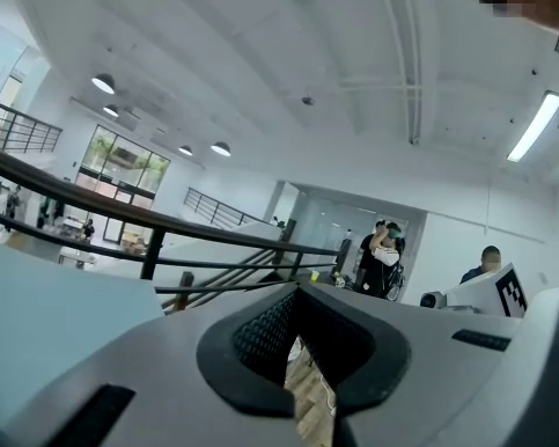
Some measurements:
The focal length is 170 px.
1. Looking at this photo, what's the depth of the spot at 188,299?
Roughly 274.6 centimetres from the viewpoint.
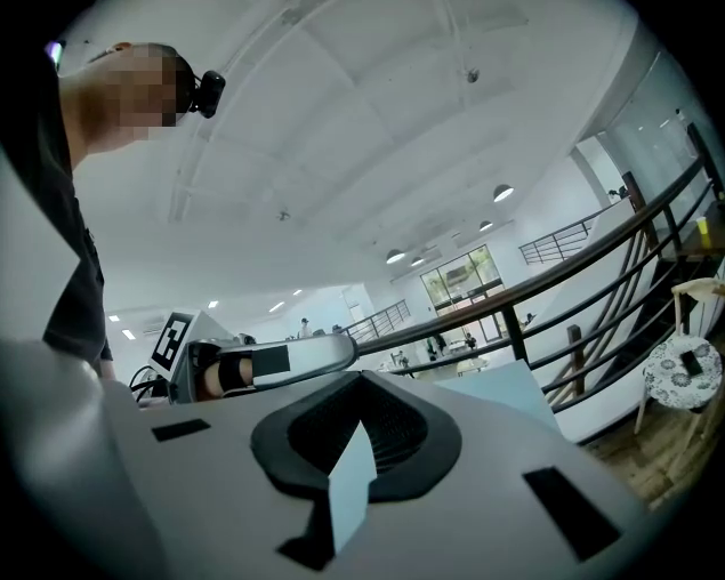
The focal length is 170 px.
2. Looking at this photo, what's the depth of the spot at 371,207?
Roughly 407.6 centimetres from the viewpoint.
